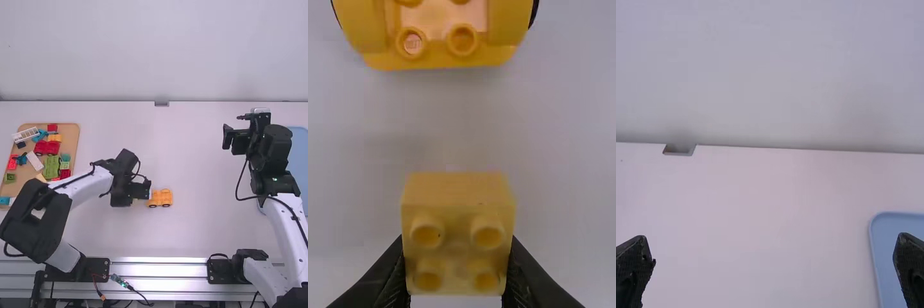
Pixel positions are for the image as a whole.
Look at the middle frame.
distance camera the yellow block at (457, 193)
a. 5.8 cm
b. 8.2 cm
b. 8.2 cm
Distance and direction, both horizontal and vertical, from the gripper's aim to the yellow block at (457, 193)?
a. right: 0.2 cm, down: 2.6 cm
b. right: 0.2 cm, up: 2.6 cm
b. right: 0.2 cm, up: 2.6 cm
